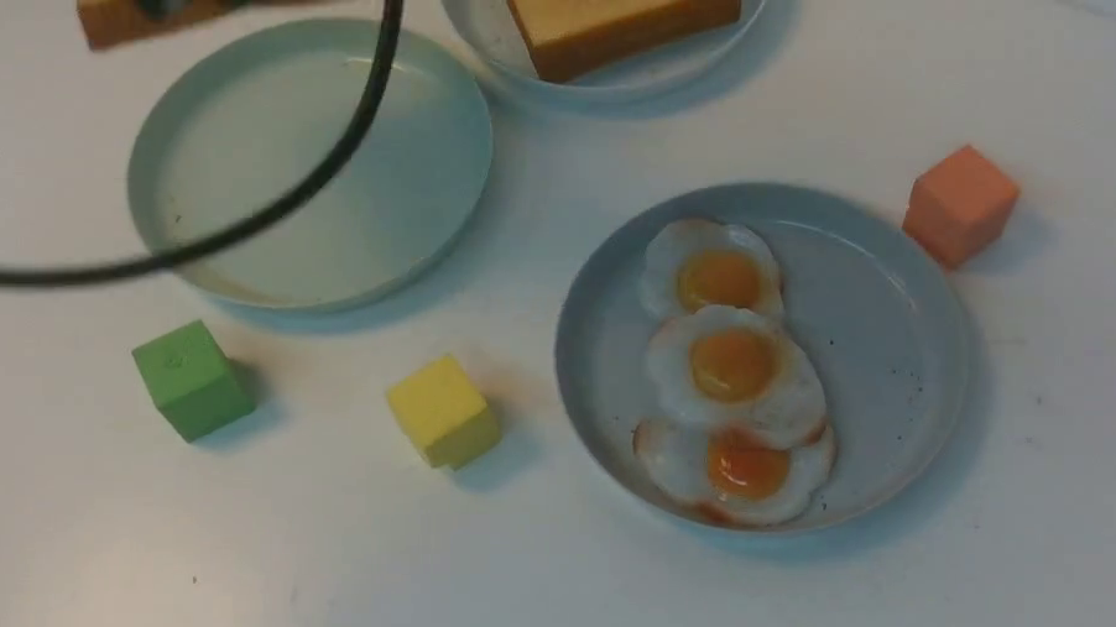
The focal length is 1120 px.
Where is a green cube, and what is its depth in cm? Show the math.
Position in the image: (201, 397)
Edge pixels: (169, 333), (217, 428)
Apparent span = sqrt((217 - 169)**2 + (428 - 333)**2) = 106 px
Physical span ~ 4.8 cm
Depth = focal length * physical span / apparent span = 1120 * 4.8 / 106 = 50.7 cm
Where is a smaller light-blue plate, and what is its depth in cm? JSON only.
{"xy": [245, 125], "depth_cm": 60.9}
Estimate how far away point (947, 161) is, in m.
0.529
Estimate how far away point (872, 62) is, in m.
0.609
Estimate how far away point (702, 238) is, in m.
0.546
